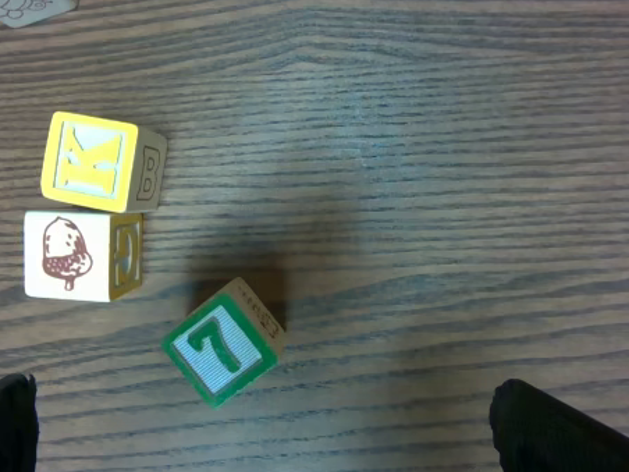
1. how much further does the gripper need to advance to be level with the acorn cube located at (74, 252)
(Unit: cm) Number only.
6.2
2. To center the acorn cube located at (74, 252) on the gripper's axis, what sideways and vertical motion is required (cm)?
left: 6.8 / up: 0.4
